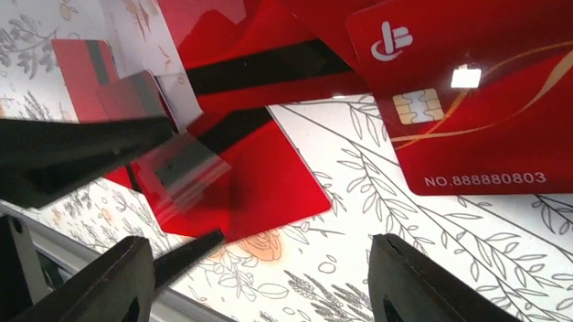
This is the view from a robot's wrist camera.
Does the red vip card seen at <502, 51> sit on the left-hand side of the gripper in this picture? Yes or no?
no
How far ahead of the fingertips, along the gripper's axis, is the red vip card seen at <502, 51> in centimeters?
The along-axis distance from the fingertips to the red vip card seen at <502, 51> works out to 1.0 centimetres.
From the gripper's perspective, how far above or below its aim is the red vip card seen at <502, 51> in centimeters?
In the wrist view, the vertical jog that puts the tool tip in line with the red vip card seen at <502, 51> is 4.9 centimetres up.
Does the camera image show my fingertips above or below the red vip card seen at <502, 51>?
In the camera image, the fingertips are below the red vip card seen at <502, 51>.
